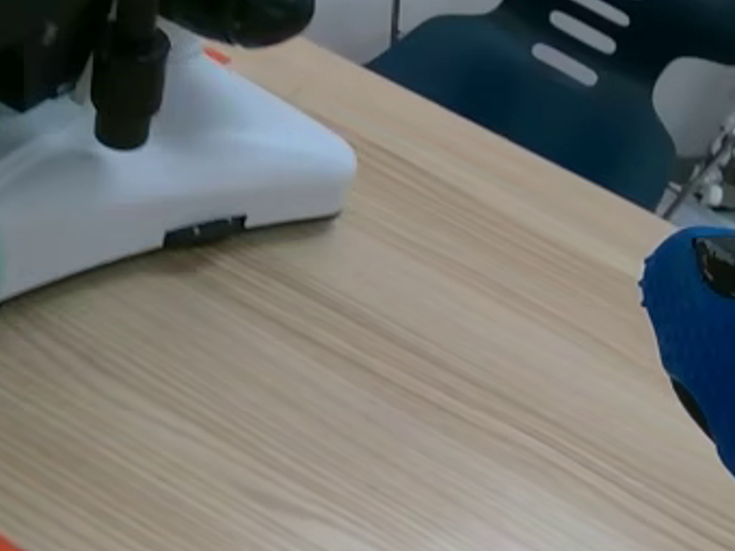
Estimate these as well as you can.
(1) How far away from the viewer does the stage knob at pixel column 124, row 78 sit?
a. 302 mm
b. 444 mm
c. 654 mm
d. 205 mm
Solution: a.
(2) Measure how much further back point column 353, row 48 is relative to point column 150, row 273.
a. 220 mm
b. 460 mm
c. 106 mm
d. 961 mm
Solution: d.
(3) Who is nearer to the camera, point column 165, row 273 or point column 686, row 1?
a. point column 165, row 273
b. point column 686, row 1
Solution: a.
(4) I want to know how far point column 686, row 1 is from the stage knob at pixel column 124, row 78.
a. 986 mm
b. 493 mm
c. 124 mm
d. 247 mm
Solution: a.
